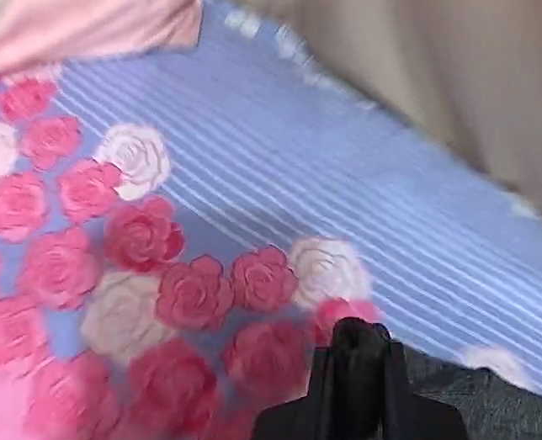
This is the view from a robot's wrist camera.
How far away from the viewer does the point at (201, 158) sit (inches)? 8.5 inches
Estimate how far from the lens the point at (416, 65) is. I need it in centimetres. 24.3 centimetres
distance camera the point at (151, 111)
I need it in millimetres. 222 millimetres
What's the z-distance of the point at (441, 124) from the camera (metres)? 0.258 metres
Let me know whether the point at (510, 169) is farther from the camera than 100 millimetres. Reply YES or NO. YES
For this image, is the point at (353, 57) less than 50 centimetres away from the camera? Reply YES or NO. YES
